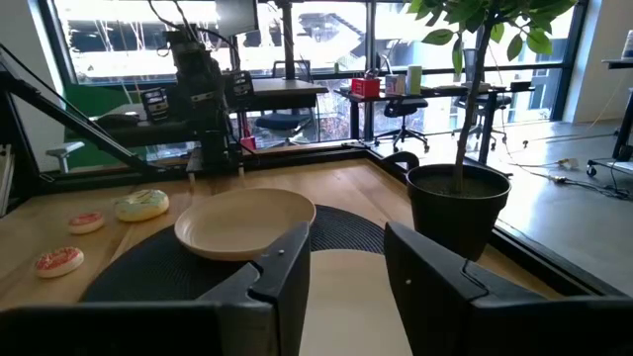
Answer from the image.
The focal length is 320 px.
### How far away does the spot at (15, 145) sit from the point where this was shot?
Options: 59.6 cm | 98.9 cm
59.6 cm

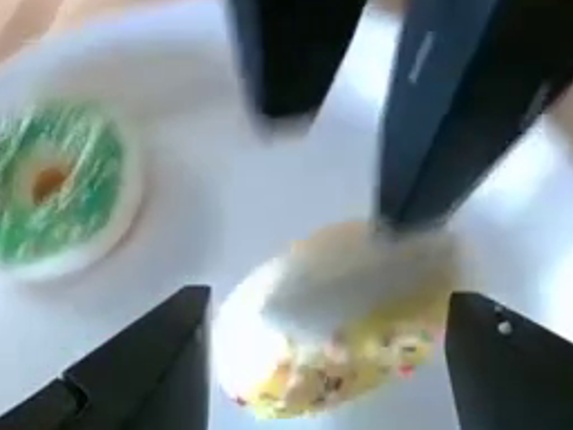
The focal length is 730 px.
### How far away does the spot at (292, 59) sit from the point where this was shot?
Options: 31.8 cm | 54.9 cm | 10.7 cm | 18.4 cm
10.7 cm

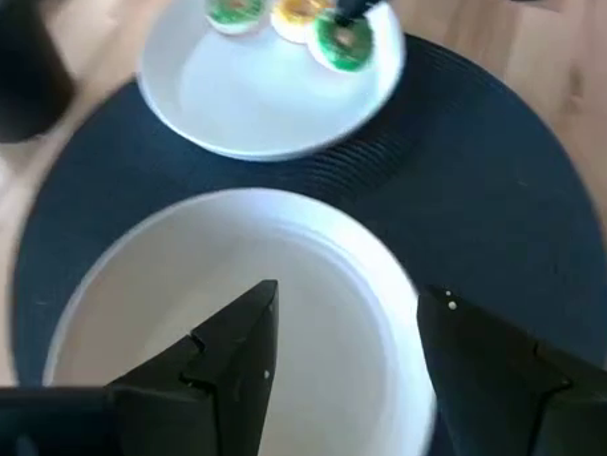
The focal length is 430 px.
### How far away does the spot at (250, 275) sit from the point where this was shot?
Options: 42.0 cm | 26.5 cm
26.5 cm

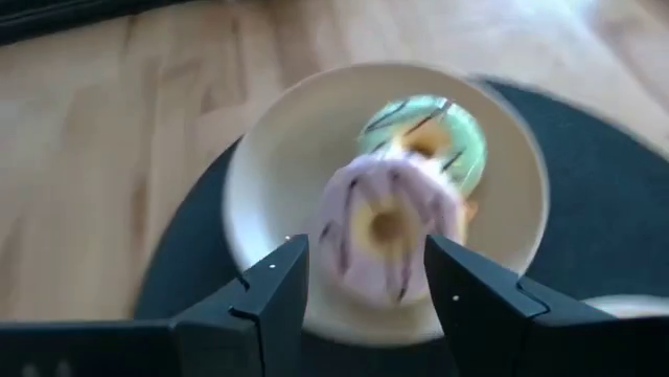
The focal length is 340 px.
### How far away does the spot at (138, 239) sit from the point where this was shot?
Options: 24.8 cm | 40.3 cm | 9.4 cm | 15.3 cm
24.8 cm

